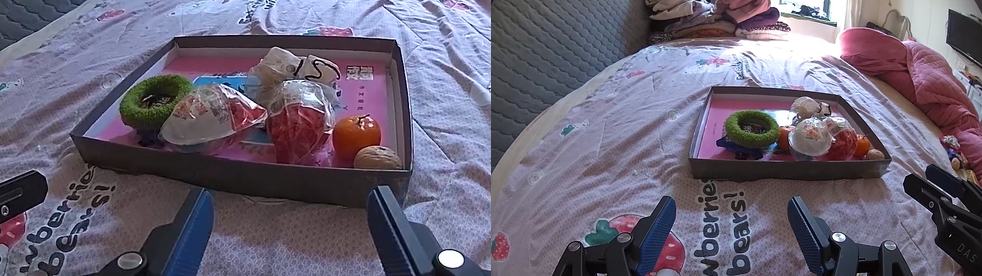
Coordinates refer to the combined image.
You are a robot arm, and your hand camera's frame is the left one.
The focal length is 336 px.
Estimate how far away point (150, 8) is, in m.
0.637
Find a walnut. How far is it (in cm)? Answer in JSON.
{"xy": [377, 158], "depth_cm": 21.7}
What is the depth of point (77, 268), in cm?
17.8
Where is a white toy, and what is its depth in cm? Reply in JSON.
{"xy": [302, 67], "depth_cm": 31.3}
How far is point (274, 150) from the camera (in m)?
0.279
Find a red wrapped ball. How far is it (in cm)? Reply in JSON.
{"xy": [299, 127], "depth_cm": 23.7}
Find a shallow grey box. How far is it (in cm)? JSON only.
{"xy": [242, 171], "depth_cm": 23.1}
